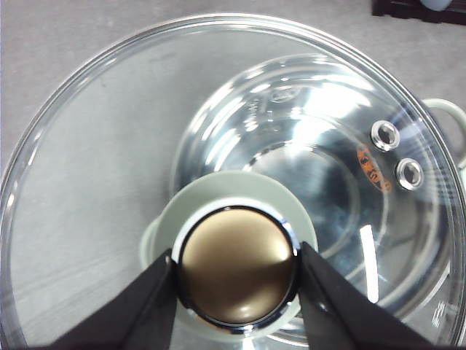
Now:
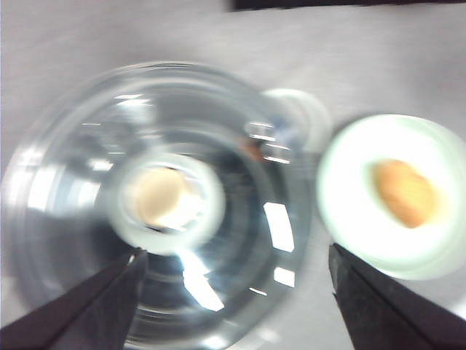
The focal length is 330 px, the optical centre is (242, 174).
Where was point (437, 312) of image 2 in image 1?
on the gripper
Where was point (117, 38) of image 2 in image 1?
hidden
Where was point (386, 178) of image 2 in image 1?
out of view
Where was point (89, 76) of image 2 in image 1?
[234, 51]
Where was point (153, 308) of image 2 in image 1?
hidden
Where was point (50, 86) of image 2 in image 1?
[199, 53]
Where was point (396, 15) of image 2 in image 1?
out of view
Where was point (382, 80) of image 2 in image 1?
out of view
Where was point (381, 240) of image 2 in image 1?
out of view
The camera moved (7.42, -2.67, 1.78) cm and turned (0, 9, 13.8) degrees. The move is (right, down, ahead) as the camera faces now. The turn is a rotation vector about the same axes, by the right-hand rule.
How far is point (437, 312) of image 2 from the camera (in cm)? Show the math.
In image 1: it moves with the camera, so can't triangulate
Depth ≈ 8.0 cm
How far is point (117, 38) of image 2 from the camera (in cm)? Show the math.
In image 1: hidden, so can't triangulate
Depth ≈ 43.7 cm
